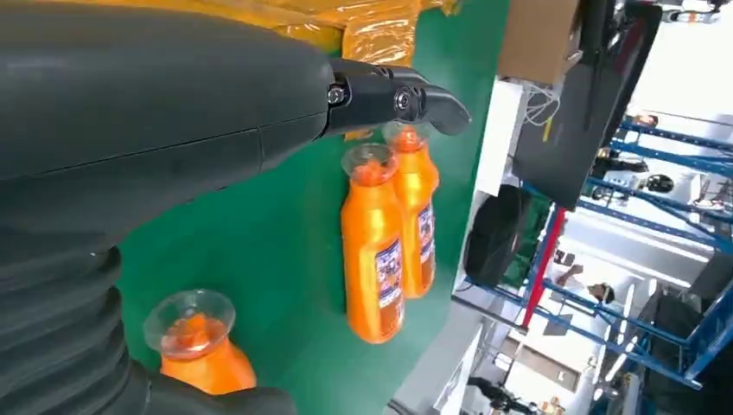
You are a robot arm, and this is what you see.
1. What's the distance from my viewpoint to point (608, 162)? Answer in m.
4.000
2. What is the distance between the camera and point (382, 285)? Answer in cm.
46.5
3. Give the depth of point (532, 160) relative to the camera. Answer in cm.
103.1
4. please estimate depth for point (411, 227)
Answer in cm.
48.4
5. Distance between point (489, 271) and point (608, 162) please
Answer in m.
3.780
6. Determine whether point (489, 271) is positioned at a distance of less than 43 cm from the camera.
No
